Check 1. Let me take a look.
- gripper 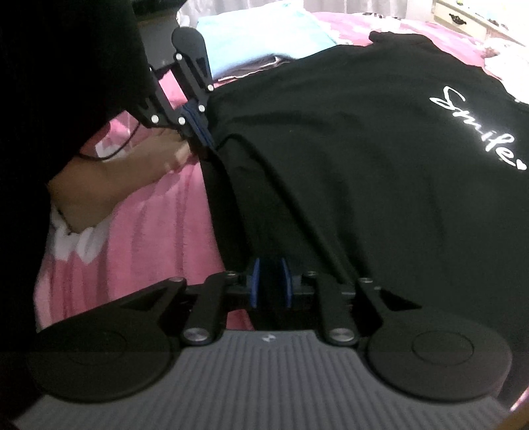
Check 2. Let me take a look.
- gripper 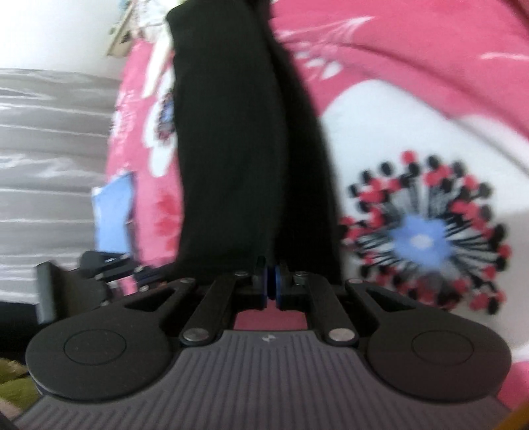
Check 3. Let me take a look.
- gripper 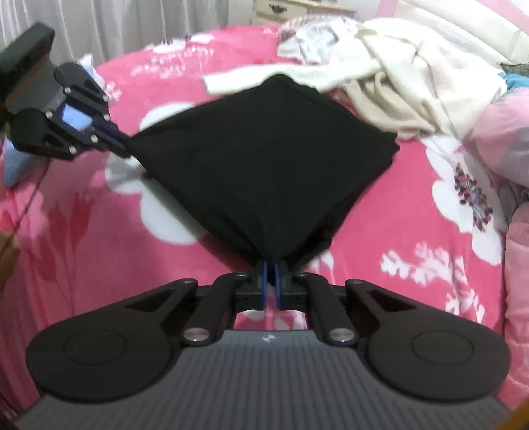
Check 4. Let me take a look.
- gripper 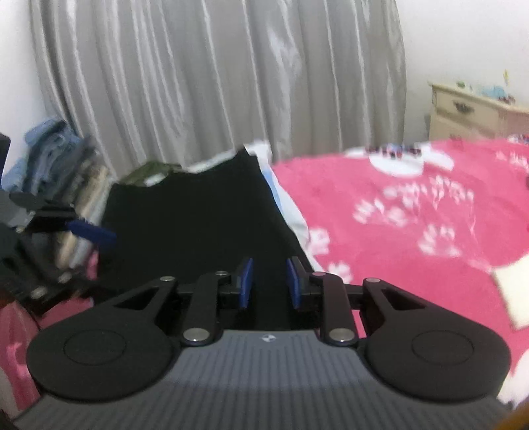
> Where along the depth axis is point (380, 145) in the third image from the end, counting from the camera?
~156 mm.
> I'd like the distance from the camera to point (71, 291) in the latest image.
~133 mm.
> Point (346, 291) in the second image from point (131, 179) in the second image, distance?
~536 mm.
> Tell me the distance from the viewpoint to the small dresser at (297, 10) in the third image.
~984 mm.
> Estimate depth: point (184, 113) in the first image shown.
~211 mm.
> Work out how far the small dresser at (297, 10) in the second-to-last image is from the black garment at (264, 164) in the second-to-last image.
~1273 mm.
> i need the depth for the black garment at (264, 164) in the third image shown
~226 mm.
